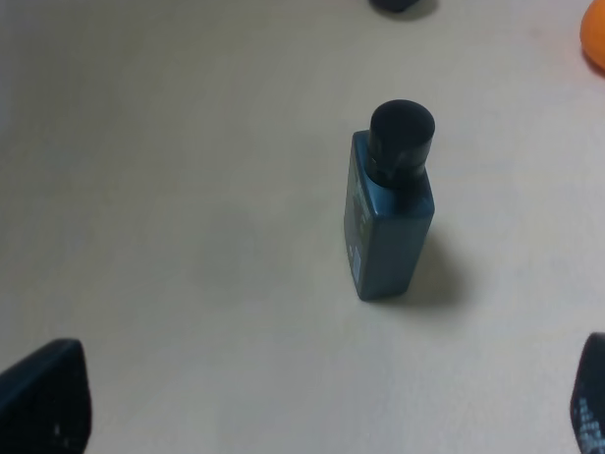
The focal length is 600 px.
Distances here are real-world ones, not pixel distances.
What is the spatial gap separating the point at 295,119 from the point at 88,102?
167mm

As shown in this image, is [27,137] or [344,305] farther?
[27,137]

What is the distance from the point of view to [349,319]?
0.39 m

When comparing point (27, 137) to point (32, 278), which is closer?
point (32, 278)

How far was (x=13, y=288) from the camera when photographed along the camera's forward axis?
400mm

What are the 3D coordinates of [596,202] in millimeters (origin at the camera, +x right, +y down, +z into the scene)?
(212, -17, 433)

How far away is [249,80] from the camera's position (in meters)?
0.50

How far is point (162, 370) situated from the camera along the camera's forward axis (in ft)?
1.22

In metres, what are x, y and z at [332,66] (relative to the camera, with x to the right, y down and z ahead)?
(0.025, -0.136, 0.506)

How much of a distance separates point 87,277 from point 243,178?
12.9 centimetres

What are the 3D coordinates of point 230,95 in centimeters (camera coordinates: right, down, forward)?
(-5.9, -10.7, 48.9)

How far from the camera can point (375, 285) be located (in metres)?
0.38

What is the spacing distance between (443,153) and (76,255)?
277mm

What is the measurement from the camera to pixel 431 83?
0.50 meters

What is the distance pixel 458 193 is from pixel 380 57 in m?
0.15

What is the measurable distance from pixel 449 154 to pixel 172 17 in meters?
0.28

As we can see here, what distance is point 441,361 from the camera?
372 mm

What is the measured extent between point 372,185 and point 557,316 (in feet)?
0.54

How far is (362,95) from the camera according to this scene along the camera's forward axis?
48.9cm

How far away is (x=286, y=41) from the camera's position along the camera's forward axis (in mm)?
522

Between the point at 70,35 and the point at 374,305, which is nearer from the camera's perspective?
the point at 374,305

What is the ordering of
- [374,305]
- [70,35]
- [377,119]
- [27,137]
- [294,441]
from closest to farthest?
[377,119] → [294,441] → [374,305] → [27,137] → [70,35]

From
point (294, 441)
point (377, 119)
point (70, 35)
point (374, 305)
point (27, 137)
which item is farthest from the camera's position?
point (70, 35)
